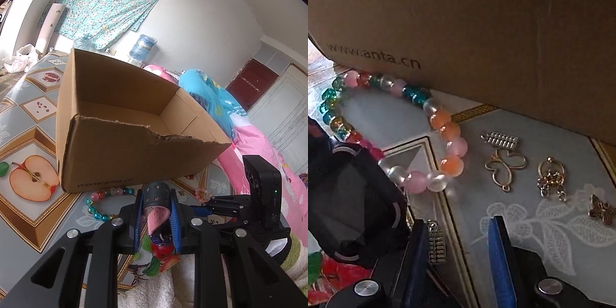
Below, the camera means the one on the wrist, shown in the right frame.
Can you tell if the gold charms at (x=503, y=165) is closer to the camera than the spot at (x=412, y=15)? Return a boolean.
false
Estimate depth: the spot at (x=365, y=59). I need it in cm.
16.8 centimeters
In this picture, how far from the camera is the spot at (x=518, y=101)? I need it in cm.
13.6 centimeters
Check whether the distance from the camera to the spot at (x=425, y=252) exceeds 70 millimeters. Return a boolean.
true
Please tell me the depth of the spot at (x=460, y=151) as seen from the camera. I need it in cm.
14.6 centimeters
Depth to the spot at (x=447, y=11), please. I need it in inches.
4.0 inches
